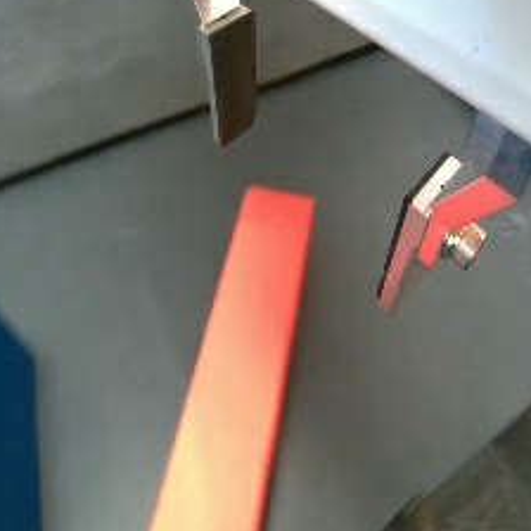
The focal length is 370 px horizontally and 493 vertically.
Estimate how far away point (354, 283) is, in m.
0.220
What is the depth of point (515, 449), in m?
0.164
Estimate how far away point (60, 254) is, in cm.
22.8
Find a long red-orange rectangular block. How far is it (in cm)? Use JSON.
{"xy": [207, 517], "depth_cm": 13.8}
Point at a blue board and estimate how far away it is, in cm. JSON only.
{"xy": [13, 451], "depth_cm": 15.2}
